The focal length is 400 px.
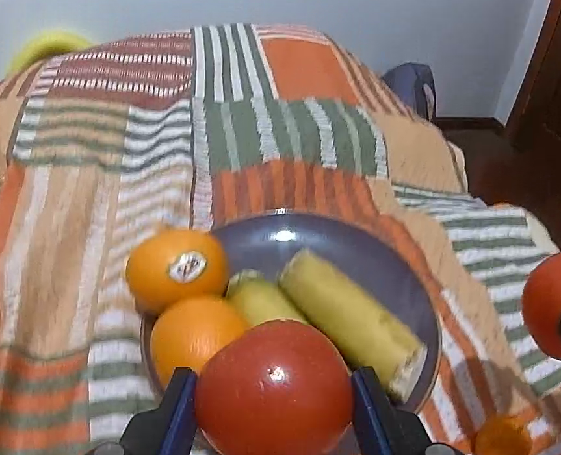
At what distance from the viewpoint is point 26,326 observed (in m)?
0.223

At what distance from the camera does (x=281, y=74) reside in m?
0.509

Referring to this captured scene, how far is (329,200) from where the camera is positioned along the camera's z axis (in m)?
0.389

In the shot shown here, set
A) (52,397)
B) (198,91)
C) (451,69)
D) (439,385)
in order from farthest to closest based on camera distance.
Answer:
(451,69) > (198,91) > (439,385) > (52,397)

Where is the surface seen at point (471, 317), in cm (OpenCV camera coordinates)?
(14.2, 6.4, 26.7)

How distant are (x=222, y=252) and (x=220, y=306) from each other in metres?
0.042

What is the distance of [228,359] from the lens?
0.334ft

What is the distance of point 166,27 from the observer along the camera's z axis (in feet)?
3.592

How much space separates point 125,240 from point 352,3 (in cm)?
133.0

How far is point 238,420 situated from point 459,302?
23.8 cm

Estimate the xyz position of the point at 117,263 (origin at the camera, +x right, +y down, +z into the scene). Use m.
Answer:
(-0.120, 0.025, 0.276)

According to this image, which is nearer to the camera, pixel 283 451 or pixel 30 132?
pixel 283 451

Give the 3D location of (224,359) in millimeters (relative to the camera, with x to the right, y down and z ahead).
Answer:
(-15, 35, 103)

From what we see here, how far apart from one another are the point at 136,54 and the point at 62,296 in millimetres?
362

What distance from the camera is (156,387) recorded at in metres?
0.210

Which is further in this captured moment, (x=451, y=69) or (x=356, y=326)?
(x=451, y=69)

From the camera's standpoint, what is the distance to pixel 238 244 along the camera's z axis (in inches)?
11.54

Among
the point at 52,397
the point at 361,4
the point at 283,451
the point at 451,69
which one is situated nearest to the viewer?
the point at 283,451

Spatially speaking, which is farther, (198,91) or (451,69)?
(451,69)

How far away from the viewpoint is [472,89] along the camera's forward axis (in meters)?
1.793

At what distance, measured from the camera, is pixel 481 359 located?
0.243 m

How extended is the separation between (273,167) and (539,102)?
1.998 m

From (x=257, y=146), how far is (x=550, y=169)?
1967 mm
